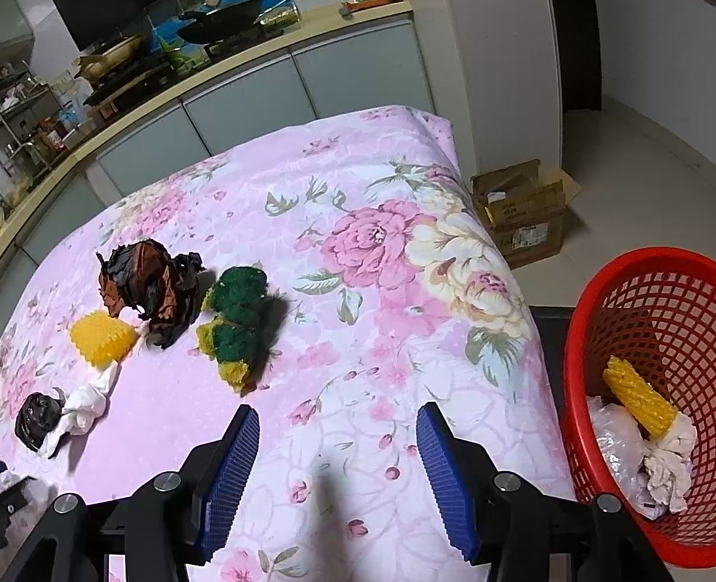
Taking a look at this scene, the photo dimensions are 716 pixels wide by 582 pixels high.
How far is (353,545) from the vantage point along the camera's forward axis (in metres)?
0.12

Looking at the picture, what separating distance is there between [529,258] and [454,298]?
97.9cm

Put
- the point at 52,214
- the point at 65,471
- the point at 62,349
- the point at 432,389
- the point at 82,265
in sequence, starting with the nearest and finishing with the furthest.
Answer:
the point at 432,389, the point at 65,471, the point at 62,349, the point at 82,265, the point at 52,214

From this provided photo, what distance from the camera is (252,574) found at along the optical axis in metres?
0.12

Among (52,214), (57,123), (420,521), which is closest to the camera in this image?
(420,521)

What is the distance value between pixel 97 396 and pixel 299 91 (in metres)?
1.03

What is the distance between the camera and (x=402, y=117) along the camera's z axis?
1.247 ft

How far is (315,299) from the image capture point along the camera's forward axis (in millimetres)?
219

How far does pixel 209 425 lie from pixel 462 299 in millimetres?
155

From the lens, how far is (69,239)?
443 millimetres

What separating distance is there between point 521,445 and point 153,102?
121.3 cm

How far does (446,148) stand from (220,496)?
0.41m

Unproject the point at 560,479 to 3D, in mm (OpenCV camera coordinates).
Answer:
(85, 75, 117)

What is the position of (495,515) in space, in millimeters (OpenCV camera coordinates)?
(32, 49, 65)

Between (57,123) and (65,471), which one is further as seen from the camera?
(57,123)

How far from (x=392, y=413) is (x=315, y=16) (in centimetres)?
158.0

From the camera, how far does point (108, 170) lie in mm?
972

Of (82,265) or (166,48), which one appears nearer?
(82,265)

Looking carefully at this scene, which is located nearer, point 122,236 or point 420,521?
point 420,521

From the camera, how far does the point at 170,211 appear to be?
1.238 ft

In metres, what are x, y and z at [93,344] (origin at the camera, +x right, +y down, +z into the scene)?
(-0.207, 0.037, 0.227)

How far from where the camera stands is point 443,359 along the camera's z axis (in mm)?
164

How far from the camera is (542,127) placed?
902 millimetres
